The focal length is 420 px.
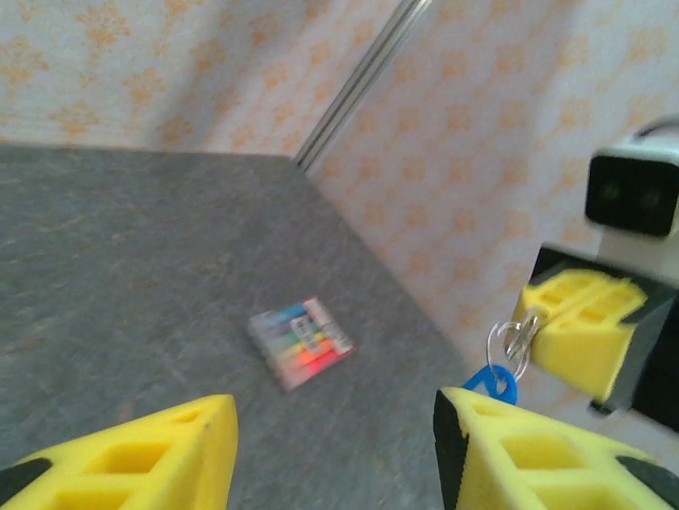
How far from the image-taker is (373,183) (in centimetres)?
87.4

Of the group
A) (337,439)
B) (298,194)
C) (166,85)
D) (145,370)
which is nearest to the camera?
(145,370)

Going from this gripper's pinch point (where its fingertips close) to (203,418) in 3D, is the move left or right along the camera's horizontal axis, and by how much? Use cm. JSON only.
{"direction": "left", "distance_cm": 2.6}

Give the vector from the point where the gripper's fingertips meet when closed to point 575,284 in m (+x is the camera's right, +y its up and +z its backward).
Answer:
(0.117, 0.021, -0.109)

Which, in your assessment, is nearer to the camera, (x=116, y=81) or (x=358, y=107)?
(x=116, y=81)

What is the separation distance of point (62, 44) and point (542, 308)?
526 millimetres

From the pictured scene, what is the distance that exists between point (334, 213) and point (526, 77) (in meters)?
0.415

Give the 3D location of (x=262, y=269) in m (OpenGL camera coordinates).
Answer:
(-0.102, -0.019, -0.593)

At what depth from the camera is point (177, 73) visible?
0.565 metres

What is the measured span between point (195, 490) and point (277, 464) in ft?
1.236

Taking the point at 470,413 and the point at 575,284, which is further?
the point at 575,284

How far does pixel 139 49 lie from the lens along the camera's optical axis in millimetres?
503

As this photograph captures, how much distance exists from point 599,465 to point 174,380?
1.318 feet

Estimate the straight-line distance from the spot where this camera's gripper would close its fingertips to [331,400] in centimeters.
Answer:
43.2

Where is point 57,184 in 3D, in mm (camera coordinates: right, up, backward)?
(-319, 83, -477)

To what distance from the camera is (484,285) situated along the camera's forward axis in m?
0.783

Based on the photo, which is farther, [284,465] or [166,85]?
[166,85]

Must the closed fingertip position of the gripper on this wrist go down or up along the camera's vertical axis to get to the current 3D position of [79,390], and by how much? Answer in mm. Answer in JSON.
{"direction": "down", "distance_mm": 77}

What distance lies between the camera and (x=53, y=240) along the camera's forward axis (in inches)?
16.69

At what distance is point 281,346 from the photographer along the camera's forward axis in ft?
1.602

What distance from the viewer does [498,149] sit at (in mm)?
734

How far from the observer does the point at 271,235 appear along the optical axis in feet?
2.172

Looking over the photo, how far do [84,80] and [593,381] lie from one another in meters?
0.573

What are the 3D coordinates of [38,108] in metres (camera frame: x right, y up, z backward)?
(-0.341, 0.170, -0.477)

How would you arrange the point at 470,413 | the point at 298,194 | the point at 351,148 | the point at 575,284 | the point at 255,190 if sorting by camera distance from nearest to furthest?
the point at 470,413
the point at 575,284
the point at 255,190
the point at 298,194
the point at 351,148

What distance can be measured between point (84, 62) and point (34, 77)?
5.3 centimetres

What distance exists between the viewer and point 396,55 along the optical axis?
801mm
